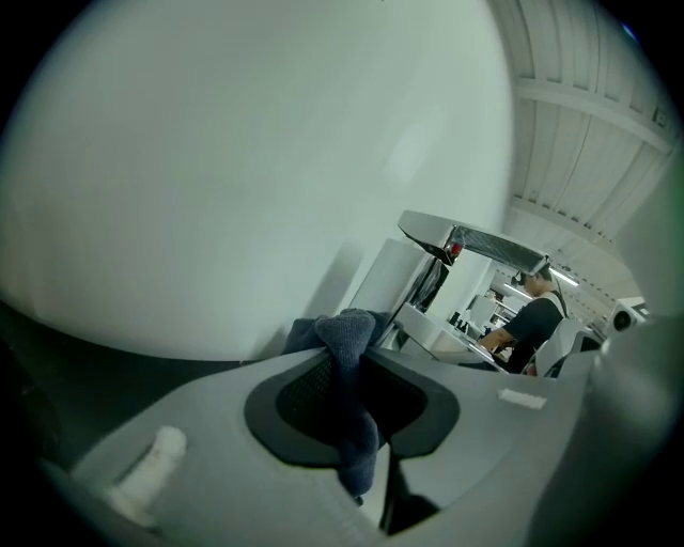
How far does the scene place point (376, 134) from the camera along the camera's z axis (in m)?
0.121

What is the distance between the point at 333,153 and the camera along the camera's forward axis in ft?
0.371

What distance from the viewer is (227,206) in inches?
3.61

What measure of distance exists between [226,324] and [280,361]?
8.5 cm

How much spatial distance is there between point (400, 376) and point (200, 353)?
16.6 cm

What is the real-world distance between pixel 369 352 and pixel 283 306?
0.304ft

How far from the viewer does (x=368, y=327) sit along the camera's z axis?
0.313 feet

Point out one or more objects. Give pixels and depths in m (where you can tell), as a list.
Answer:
- faucet (470,245)
- cloth (347,347): 0.088 m

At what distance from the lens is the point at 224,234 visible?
0.321 feet

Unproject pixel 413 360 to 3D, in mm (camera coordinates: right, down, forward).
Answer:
(38, 48, 77)

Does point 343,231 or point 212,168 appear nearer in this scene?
point 212,168

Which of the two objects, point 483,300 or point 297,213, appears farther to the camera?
point 483,300

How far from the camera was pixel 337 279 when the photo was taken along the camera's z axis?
16.5 centimetres

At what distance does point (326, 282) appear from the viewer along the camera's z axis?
159 millimetres

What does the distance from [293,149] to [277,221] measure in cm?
5.5

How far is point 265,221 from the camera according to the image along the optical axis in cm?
11.1

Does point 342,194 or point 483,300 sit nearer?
point 342,194

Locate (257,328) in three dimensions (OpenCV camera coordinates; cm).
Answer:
(-8.4, 5.6, 14.2)
